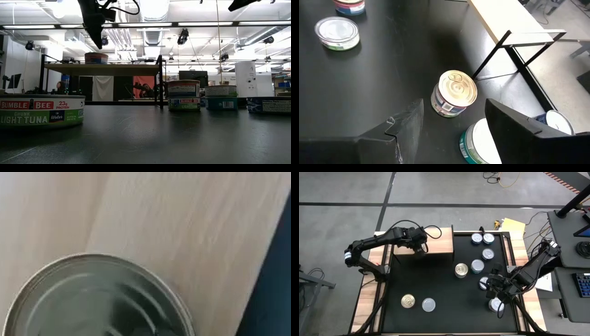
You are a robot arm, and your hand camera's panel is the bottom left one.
<question>quick q: the point at (145, 231) under 4.6 inches from the cam? Write 1 for yes and 0 for no.</question>
<answer>0</answer>
<question>how far behind the gold-topped can located at (94, 327), depth-wise, is the point at (30, 213), in inches? Just the number.</question>
<answer>2.3</answer>
<question>Estimate how far from the lens the point at (189, 277) is. [inches] Just the number.</question>
<answer>6.6</answer>
